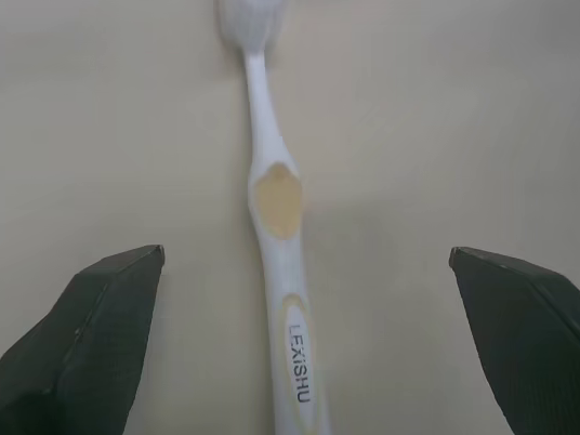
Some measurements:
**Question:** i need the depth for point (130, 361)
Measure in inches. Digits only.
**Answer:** 3.0

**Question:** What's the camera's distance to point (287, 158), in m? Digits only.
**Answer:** 0.124

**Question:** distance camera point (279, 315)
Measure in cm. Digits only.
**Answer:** 10.5

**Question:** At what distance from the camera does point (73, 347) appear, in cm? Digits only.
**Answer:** 5.8

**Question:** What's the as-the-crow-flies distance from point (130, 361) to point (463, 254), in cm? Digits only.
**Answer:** 7.3

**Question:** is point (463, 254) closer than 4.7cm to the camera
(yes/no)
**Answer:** No.

